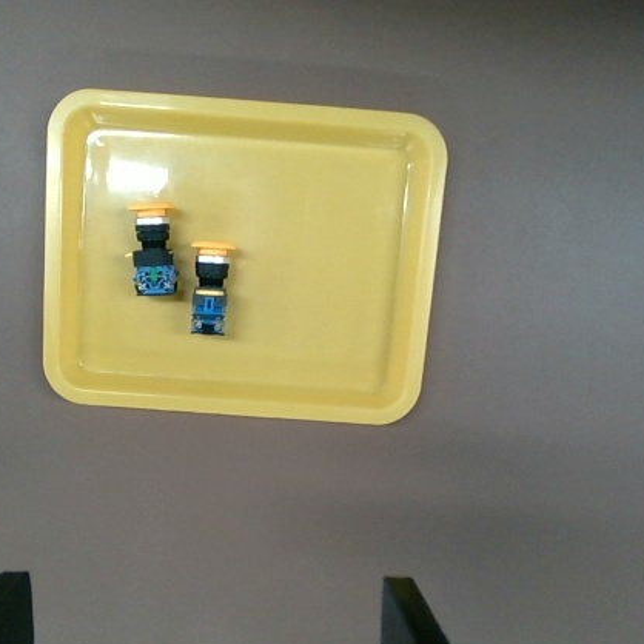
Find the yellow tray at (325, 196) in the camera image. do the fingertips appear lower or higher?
lower
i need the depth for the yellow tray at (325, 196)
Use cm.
approximately 52.6 cm
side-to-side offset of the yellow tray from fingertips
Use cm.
8.0 cm to the right
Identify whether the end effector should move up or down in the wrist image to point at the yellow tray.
up
